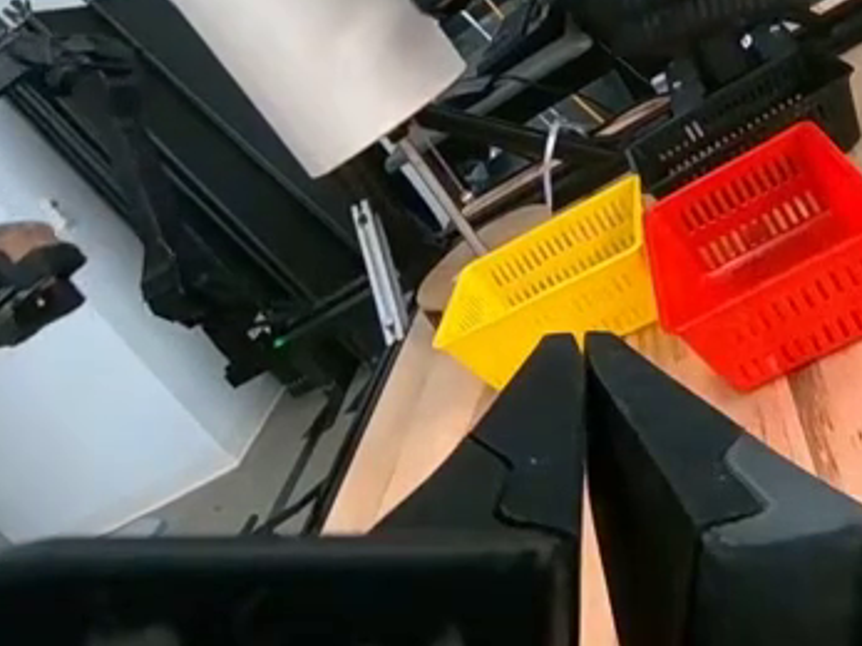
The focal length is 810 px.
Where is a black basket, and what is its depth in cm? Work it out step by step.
Position in the image: (671, 160)
Edge pixels: (629, 149), (851, 93)
Size in the image = sqrt((851 - 629)^2 + (149 - 93)^2) = 229 px
Real size: about 15.3 cm
Depth = focal length * real size / size in the image = 810 * 15.3 / 229 = 54.1 cm
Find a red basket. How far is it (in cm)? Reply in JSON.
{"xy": [771, 239], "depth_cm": 49.3}
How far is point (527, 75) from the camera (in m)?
1.172
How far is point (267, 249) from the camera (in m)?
3.021
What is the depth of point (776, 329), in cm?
37.7
